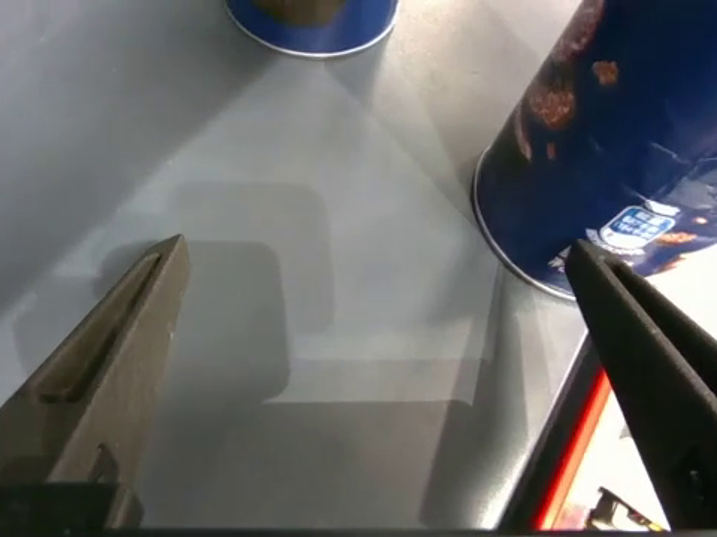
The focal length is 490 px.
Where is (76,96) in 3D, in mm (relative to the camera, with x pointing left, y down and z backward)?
(88, -54, -150)

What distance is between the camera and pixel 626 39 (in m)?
0.09

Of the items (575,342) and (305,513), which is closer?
(305,513)

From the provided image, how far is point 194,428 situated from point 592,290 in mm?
98

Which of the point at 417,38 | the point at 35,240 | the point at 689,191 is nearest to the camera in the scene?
the point at 689,191

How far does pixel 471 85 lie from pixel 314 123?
0.06 metres

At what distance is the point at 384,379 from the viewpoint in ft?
0.41

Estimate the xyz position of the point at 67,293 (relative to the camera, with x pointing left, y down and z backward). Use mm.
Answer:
(75, 6, -124)

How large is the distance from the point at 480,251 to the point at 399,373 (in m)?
0.04

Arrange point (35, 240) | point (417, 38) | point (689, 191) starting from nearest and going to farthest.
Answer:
point (689, 191), point (35, 240), point (417, 38)

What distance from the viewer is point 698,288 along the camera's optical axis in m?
0.16

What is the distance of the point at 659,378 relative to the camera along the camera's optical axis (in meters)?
0.09

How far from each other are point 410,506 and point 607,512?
0.172 feet

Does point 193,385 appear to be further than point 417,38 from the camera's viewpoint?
No

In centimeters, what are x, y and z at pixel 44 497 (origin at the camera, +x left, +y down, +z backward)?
(4.0, 2.9, -6.0)

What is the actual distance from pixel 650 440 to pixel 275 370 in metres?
0.08

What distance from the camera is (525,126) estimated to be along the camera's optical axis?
0.13m

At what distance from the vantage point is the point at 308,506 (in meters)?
0.11

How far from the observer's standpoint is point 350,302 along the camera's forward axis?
0.13m

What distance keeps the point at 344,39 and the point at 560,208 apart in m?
0.10

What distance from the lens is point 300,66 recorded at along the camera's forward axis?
0.16 m

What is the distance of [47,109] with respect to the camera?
0.483ft
